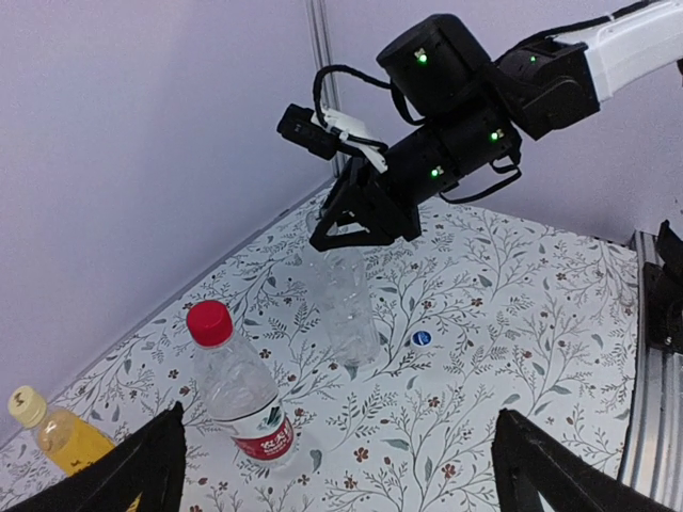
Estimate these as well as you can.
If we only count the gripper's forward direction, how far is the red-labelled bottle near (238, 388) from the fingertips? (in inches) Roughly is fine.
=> 5 in
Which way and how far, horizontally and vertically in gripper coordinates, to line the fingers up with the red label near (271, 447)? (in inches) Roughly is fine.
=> left by 3 in; down by 9 in
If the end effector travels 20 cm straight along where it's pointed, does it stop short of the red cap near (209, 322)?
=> no
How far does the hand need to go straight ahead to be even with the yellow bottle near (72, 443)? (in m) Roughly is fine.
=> 0.06 m
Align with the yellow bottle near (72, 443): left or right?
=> left
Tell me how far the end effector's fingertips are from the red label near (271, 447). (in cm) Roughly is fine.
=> 26 cm
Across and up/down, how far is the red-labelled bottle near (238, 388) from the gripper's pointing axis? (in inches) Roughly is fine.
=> left by 3 in; down by 5 in
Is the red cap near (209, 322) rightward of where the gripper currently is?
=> no
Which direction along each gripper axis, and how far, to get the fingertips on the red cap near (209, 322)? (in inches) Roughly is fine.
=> left by 3 in; down by 2 in; forward by 5 in
